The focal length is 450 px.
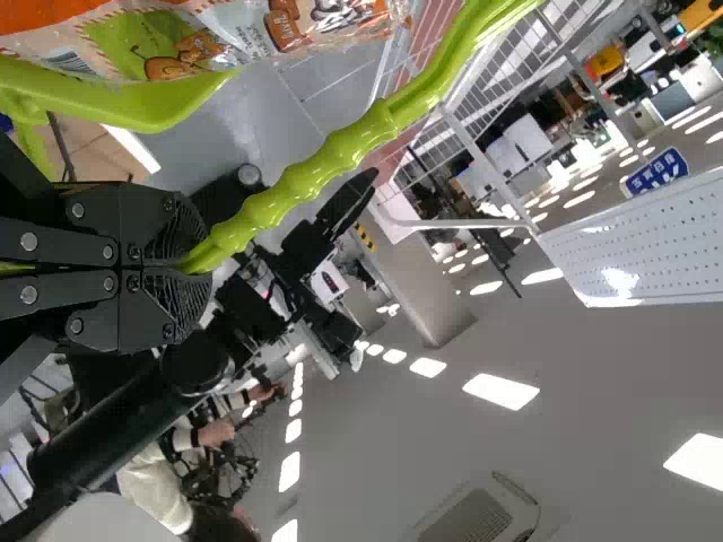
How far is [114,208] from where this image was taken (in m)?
0.149

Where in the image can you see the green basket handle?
[340,147]
